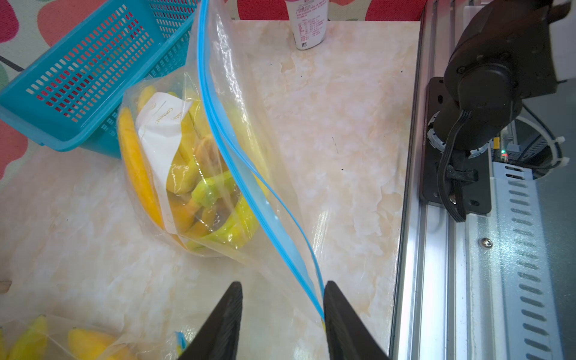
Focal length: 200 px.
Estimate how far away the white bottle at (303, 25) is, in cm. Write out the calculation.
Actual size ≈ 6.8 cm
Opposite edges: (291, 25), (326, 25)
Size in the image = 326 − 291 = 35 px
Depth = focal length × actual size ÷ size in the image = 200 × 6.8 ÷ 35 = 38.9 cm
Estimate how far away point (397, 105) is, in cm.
31.9
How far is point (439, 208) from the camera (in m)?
0.247
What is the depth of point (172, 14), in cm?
44.2
